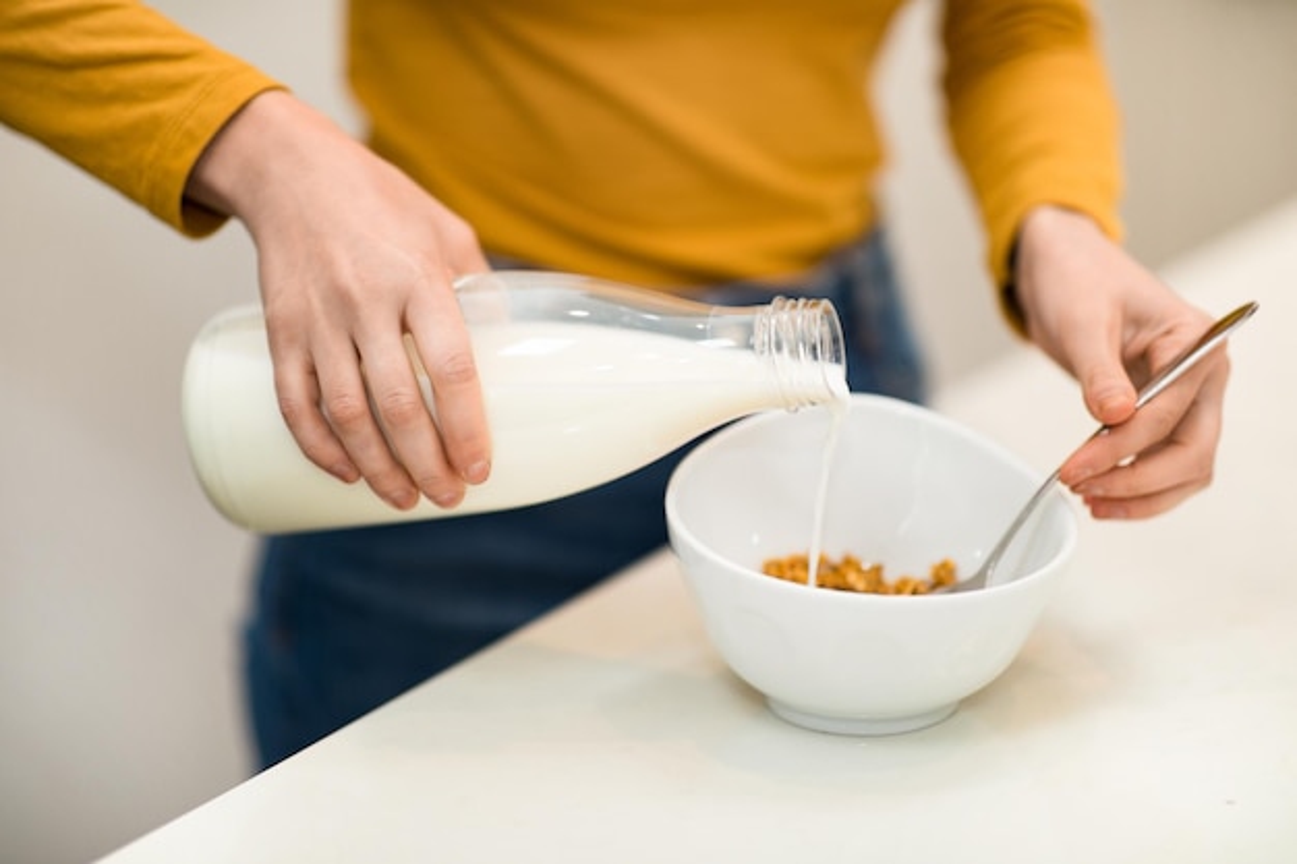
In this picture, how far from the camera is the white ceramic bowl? Somewhere near 33.5 inches.
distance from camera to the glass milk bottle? That's 29.7 inches.
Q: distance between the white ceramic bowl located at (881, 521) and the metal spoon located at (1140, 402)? Roughly 4.5 inches.
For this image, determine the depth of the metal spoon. Roughly 31.5 inches from the viewpoint.
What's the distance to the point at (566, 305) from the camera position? It's 30.4 inches away.
